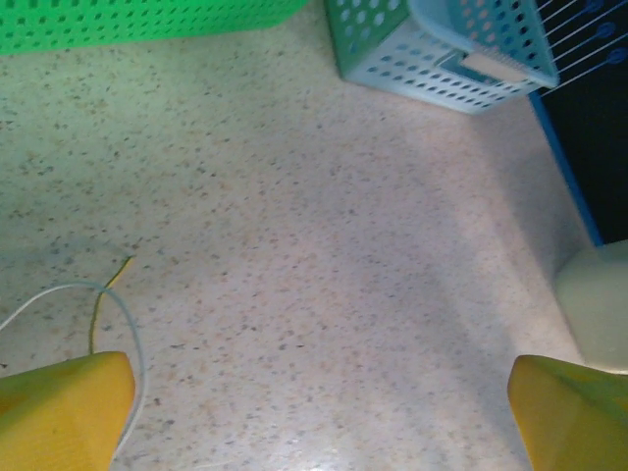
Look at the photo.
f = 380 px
### Is the direct distance between the light blue basket at pixel (465,56) and the gripper's fingertips at most 200 mm? Return JSON.
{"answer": false}

### To get to the light blue basket at pixel (465,56) in this view, which way must the green basket at pixel (33,25) slide, left or right? Return JSON.
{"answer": "right"}

### Answer farther or closer: relative to the camera, which way must the light blue basket at pixel (465,56) move to reach the green basket at pixel (33,25)? Return JSON.
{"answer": "closer"}

